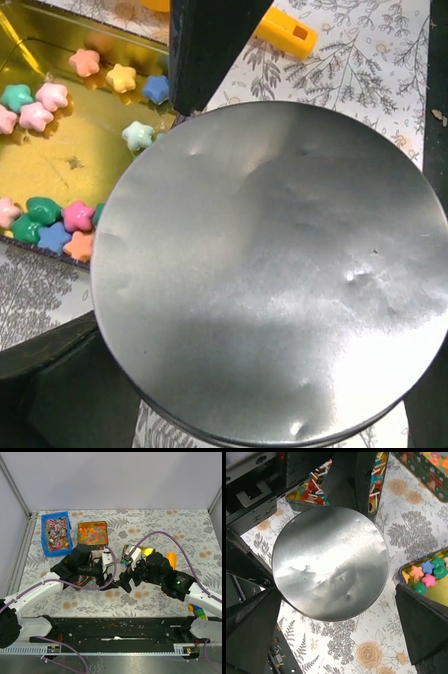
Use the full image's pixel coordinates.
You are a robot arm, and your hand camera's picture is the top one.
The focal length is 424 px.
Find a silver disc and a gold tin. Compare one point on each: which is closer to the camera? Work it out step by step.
Silver disc: at (256, 217), depth ≈ 9.6 cm
Gold tin: at (59, 158), depth ≈ 33.0 cm
Depths: 9.6 < 33.0
Answer: silver disc
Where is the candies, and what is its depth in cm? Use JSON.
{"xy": [36, 117], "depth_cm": 32.4}
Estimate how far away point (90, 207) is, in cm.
31.1
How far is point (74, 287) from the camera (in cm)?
30.8
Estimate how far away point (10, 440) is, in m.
0.066
